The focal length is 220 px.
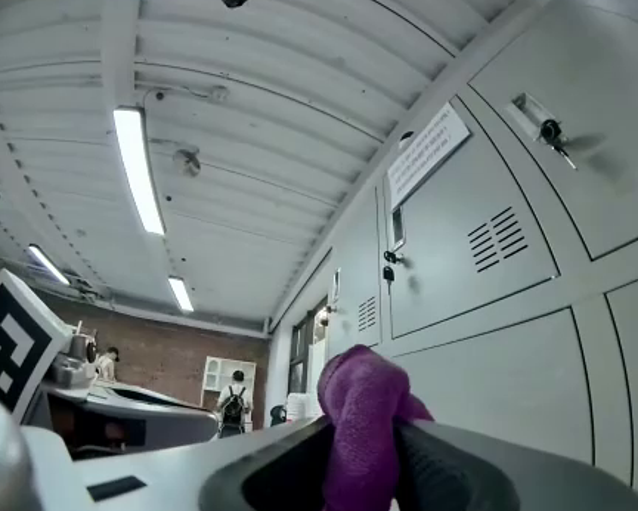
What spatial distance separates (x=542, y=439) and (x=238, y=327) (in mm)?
4871

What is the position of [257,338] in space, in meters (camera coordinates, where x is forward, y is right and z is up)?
(4.486, -1.330, -1.693)

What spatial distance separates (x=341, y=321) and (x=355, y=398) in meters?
0.477

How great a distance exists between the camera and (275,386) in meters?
3.426

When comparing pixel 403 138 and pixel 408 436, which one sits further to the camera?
pixel 403 138

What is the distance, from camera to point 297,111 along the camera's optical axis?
4.754ft

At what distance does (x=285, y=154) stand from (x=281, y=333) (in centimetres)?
309.6

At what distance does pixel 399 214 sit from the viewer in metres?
0.433

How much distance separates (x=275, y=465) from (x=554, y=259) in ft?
0.832

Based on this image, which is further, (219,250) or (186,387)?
(186,387)

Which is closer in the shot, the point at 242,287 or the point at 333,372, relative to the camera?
the point at 333,372

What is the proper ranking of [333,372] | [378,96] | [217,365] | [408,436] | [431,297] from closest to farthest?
[408,436] < [333,372] < [431,297] < [378,96] < [217,365]

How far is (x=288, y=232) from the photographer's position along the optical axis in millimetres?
2455

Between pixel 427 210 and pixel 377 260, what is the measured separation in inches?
6.10

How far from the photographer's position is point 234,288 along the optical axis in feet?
11.762

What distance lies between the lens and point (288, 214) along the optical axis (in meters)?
2.243

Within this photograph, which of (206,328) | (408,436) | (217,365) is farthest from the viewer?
(206,328)

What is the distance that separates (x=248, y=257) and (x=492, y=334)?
9.480ft

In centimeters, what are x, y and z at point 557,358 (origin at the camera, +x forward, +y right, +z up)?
(10.5, 19.3, -7.5)

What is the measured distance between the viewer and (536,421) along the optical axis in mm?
96

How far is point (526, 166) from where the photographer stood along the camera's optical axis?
0.192 metres

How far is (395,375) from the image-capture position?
3.59 inches

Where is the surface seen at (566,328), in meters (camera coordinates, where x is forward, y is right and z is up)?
(0.107, 0.200, -0.049)
